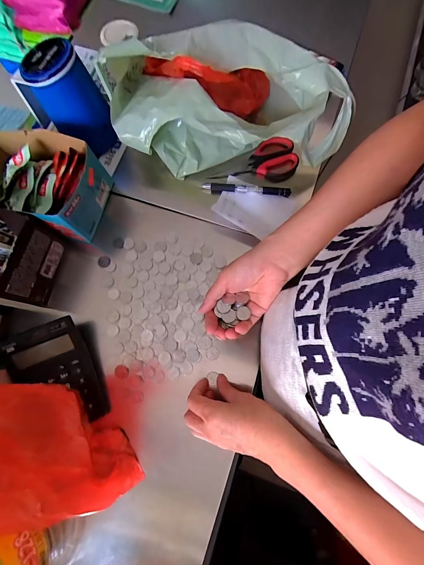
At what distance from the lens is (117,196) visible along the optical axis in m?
0.427

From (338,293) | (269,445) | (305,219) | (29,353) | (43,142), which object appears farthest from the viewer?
(43,142)

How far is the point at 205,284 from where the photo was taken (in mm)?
381

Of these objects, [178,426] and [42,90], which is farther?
[178,426]

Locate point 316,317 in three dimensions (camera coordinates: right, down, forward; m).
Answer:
(0.088, 0.031, 0.215)

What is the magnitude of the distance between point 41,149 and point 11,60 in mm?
1774

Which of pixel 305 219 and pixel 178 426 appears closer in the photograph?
pixel 305 219

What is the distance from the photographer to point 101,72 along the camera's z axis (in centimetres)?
37.1

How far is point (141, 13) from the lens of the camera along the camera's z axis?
54.0cm

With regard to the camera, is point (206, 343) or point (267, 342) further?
point (206, 343)

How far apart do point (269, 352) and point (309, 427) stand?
0.282ft

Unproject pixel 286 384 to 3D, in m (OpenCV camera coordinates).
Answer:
(0.079, 0.109, 0.267)

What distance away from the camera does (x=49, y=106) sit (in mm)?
375

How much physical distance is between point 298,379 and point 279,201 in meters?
0.272

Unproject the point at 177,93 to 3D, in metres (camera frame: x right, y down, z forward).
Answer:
(-0.044, -0.241, 0.348)

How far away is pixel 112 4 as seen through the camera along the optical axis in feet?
1.787

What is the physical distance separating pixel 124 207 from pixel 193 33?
0.243 m

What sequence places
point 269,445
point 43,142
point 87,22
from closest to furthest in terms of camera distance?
point 269,445 → point 43,142 → point 87,22

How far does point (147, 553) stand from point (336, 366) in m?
0.644

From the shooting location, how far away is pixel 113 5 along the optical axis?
54.5 cm

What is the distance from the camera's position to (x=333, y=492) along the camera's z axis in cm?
21.7

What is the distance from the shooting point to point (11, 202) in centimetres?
37.5

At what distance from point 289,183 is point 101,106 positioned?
0.317m
